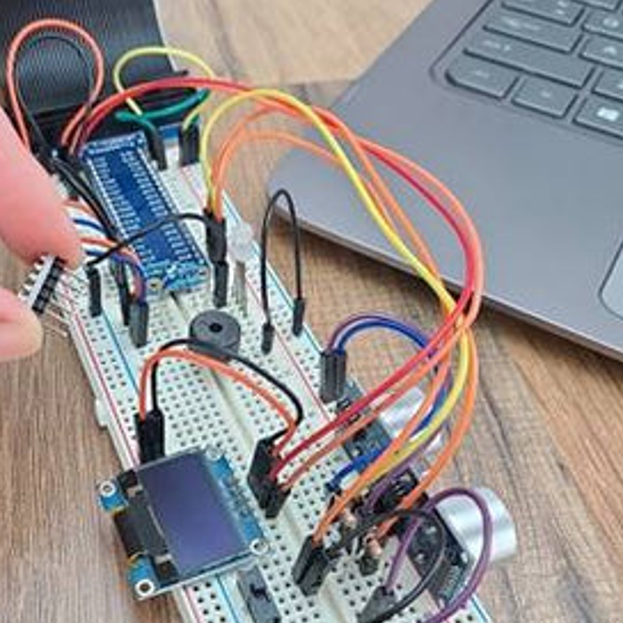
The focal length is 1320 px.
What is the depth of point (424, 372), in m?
0.31
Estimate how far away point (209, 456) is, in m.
0.34
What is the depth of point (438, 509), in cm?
31.1
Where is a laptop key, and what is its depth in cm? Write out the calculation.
Location: (530, 58)
Edge pixels: (470, 42), (587, 76)
Apparent span = √((587 − 470)² + (76 − 42)²) = 122 px
Physical span ≈ 3.8 cm
Depth = focal length × physical span ÷ apparent span = 1320 × 3.8 ÷ 122 = 41.1 cm
